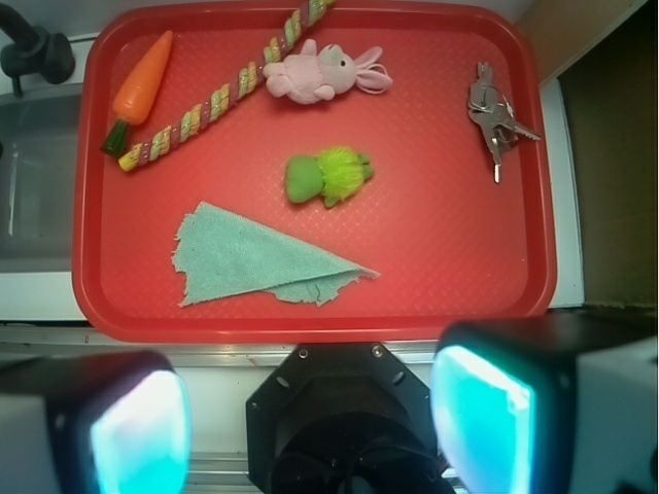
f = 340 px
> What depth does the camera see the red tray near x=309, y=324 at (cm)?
28.1cm.
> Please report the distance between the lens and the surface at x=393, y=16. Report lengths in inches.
12.0in.
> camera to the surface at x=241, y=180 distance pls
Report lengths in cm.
29.8cm.
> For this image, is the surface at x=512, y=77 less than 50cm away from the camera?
Yes.
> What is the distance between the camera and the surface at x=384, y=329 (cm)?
27.7cm.
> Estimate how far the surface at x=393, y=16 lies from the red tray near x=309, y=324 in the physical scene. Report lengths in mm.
293mm.
